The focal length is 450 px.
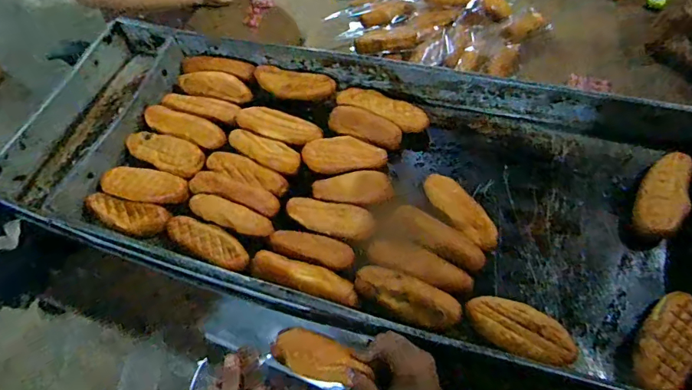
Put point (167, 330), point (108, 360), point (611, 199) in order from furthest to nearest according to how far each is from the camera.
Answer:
1. point (108, 360)
2. point (167, 330)
3. point (611, 199)

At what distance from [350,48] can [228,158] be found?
41.8 centimetres

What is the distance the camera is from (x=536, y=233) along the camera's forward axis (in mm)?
560

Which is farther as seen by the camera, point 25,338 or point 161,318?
point 25,338

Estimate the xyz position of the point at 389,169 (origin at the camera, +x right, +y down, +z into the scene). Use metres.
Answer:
(0.065, -0.038, 0.656)

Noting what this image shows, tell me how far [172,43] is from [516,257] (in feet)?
2.11

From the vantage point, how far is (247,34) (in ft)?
3.35

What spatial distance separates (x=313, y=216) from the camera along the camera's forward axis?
603 millimetres

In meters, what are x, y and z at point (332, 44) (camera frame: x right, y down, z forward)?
(-0.027, -0.328, 0.983)

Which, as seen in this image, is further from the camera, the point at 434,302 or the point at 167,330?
the point at 167,330

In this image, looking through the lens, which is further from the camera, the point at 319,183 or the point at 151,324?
the point at 151,324

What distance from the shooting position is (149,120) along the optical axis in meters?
0.73

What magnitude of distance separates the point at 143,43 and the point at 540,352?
2.625 ft

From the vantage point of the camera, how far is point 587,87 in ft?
2.89

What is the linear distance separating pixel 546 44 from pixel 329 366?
828mm

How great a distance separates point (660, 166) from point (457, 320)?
1.064 feet

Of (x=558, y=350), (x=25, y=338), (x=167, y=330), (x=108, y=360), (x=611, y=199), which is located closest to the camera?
(x=558, y=350)

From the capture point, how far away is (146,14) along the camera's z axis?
111.8cm

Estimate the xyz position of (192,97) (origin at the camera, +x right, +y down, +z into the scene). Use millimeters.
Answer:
(-247, -159, 749)

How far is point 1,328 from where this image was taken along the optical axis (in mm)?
1588

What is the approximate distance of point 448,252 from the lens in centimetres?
53.9

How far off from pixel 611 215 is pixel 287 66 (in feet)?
1.72

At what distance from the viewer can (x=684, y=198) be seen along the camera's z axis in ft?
1.65
